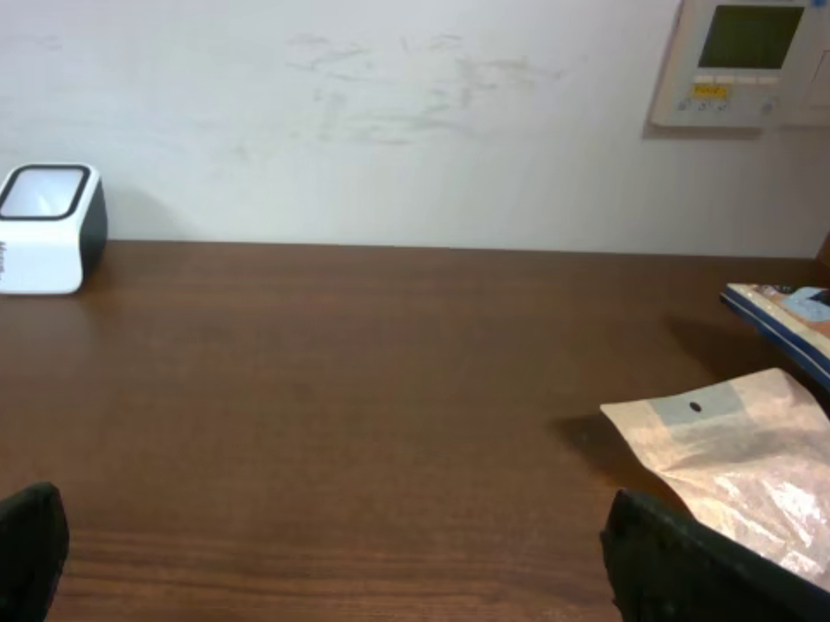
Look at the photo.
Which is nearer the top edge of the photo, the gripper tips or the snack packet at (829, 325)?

The snack packet at (829, 325).

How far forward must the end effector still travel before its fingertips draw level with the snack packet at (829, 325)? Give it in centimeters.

Approximately 26 cm.

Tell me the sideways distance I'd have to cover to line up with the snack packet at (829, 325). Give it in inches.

Right by 13 in.

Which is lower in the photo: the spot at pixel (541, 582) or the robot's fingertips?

The spot at pixel (541, 582).

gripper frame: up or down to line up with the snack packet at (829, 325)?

Down.

